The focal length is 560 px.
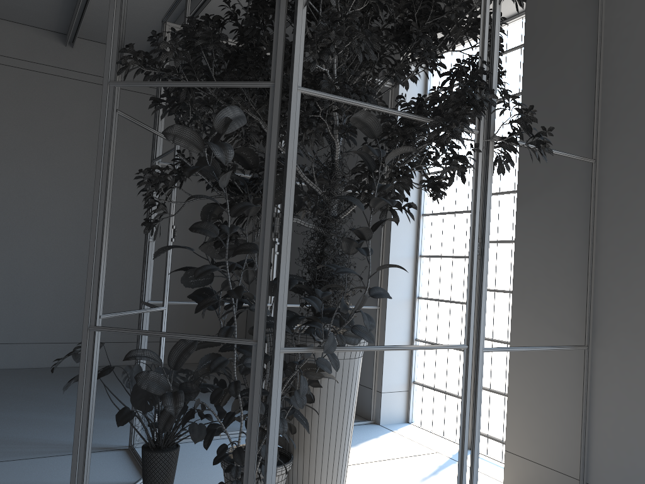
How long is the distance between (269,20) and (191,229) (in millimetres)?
1518

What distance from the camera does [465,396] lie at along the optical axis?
2.86 meters

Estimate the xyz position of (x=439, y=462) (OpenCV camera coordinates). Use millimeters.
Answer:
(933, 1763, 4461)

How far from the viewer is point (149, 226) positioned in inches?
123

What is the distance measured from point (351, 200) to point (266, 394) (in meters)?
1.26

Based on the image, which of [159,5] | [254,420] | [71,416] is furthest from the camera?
[159,5]

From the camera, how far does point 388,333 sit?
551 centimetres

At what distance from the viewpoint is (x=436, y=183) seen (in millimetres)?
3649

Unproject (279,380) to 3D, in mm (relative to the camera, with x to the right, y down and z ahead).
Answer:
(-181, 580, 2344)

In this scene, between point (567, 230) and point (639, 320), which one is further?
point (567, 230)

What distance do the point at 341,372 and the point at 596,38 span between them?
103 inches

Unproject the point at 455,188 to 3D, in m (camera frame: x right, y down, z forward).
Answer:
(1.26, -0.51, 5.32)

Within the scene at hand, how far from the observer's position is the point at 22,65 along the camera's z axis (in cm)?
705

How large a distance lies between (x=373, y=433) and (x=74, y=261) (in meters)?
4.58

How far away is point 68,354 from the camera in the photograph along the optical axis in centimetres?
316

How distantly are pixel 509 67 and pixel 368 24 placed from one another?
197 centimetres

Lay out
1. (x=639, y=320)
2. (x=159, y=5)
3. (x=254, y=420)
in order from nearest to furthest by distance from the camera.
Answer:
(x=254, y=420)
(x=639, y=320)
(x=159, y=5)

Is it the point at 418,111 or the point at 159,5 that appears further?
the point at 159,5

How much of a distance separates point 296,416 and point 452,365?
2.38 metres

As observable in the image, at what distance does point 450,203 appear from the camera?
5.37 meters

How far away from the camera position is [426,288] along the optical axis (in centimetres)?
557

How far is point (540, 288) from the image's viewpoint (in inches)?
146
